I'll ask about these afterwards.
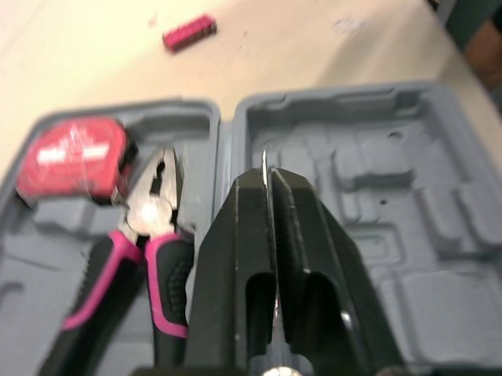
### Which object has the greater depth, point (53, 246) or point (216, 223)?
Point (53, 246)

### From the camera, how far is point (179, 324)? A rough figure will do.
11 cm

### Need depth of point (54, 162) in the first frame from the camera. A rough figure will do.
16 cm

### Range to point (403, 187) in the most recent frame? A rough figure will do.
15 cm

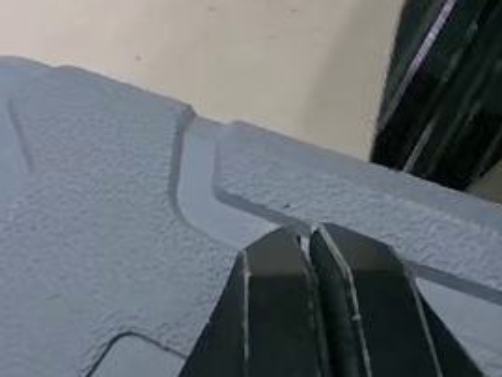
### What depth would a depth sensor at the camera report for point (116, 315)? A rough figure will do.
10 cm

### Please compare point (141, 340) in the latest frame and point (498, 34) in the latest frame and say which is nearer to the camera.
Point (141, 340) in the latest frame

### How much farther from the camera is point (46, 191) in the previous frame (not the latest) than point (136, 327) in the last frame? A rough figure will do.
5 cm

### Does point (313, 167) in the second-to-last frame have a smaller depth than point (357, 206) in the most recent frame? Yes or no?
No

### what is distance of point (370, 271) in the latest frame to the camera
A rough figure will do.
8 cm

